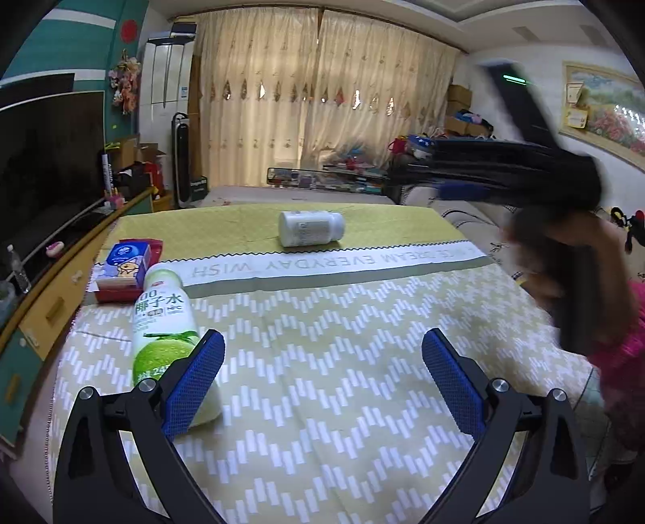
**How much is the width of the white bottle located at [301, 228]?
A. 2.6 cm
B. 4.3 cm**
B

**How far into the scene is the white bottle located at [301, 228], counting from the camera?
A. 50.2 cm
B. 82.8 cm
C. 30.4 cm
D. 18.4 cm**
C

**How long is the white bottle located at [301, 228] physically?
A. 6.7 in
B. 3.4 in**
B

